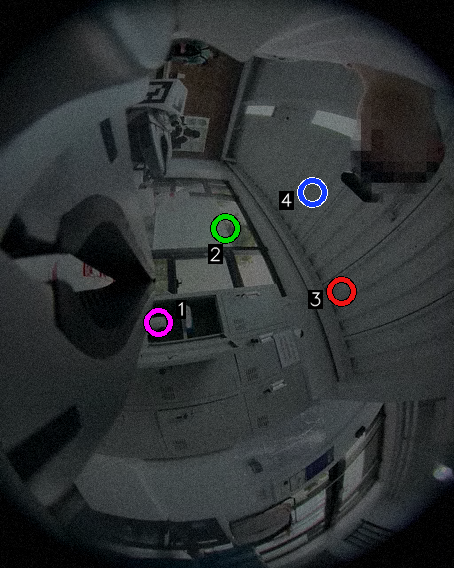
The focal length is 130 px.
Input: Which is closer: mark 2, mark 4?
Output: Mark 4
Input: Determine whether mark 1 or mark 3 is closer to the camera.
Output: Mark 1
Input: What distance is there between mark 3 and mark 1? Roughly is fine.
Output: About 6 feet
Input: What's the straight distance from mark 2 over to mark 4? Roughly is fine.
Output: About 5 feet
